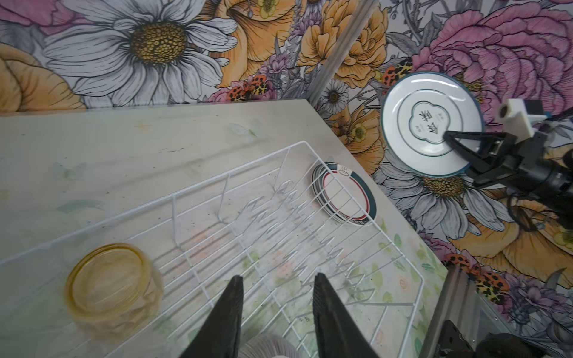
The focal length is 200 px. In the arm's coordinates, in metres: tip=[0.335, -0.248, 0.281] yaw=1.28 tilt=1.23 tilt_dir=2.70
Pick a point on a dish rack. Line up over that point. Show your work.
Dish rack: pixel (247, 224)
Where the gripper would land: (199, 340)
Error right in the picture ≈ 0.049 m
Error up in the picture ≈ 0.172 m
Picture right, in the arm's axes = (cos(yaw), sin(yaw)) = (cos(1.28), sin(1.28)) = (0.287, 0.958)
Picture up, in the arm's axes = (-sin(yaw), cos(yaw)) = (-0.958, 0.287)
Move = error right × picture right + error up × picture up = 0.049 × (0.287, 0.958) + 0.172 × (-0.958, 0.287) = (-0.151, 0.096) m
Goal = tip + move = (0.335, -0.248) + (-0.151, 0.096) = (0.184, -0.152) m
Length of the move = √((-0.151)² + 0.096²) = 0.179 m
Already lined up (within 0.02 m)? 0.179 ≥ 0.02, so no
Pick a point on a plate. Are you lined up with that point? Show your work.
Plate: pixel (428, 106)
Where the gripper would land: (199, 340)
Error right in the picture ≈ 0.289 m
Error up in the picture ≈ 0.298 m
Picture right, in the arm's axes = (cos(yaw), sin(yaw)) = (cos(1.28), sin(1.28)) = (0.287, 0.958)
Picture up, in the arm's axes = (-sin(yaw), cos(yaw)) = (-0.958, 0.287)
Move = error right × picture right + error up × picture up = 0.289 × (0.287, 0.958) + 0.298 × (-0.958, 0.287) = (-0.203, 0.362) m
Goal = tip + move = (0.335, -0.248) + (-0.203, 0.362) = (0.132, 0.114) m
Length of the move = √((-0.203)² + 0.362²) = 0.415 m
Lined up (within 0.02 m)? 0.415 ≥ 0.02, so no
